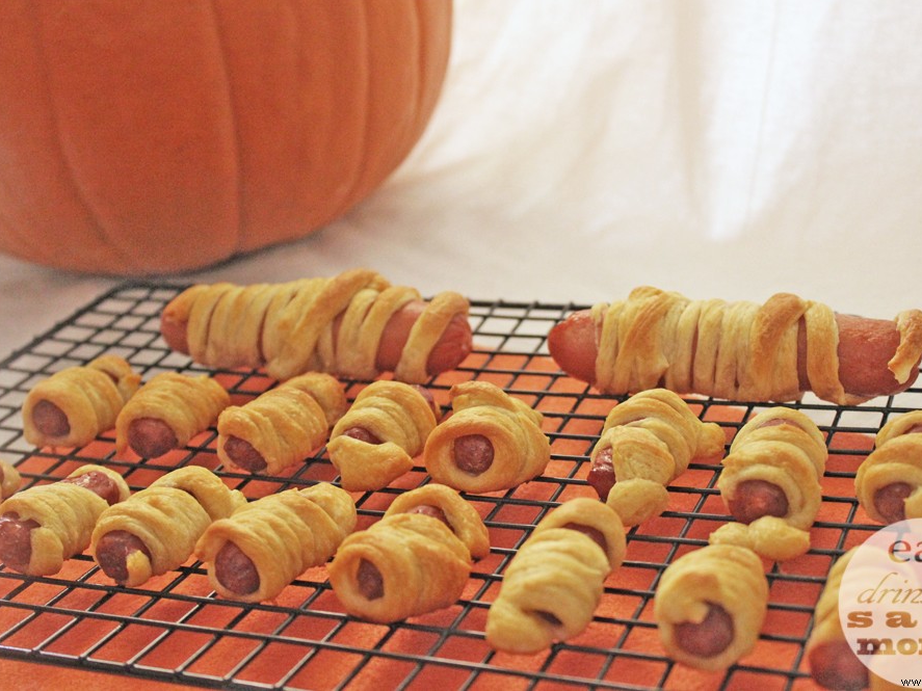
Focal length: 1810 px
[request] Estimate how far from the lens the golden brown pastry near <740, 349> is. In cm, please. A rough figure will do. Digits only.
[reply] 63
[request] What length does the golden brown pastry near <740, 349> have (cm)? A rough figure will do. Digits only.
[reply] 13
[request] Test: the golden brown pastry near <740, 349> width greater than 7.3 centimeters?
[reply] Nope
